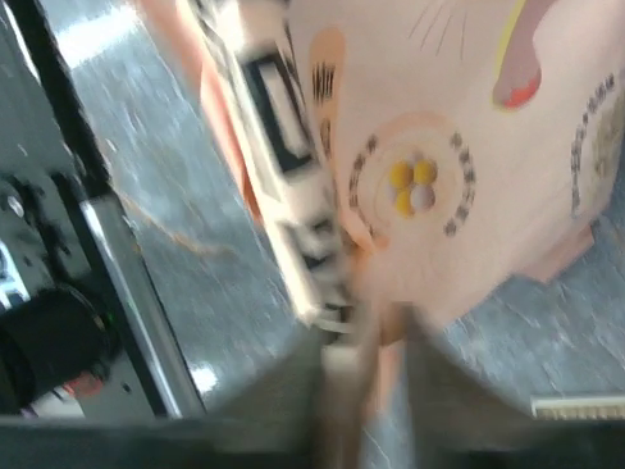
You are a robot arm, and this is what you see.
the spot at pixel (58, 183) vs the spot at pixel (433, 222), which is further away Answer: the spot at pixel (58, 183)
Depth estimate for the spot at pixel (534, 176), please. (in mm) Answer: 150 millimetres
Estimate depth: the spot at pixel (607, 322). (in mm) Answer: 242 millimetres
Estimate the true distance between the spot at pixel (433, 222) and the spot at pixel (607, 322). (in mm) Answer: 156 millimetres
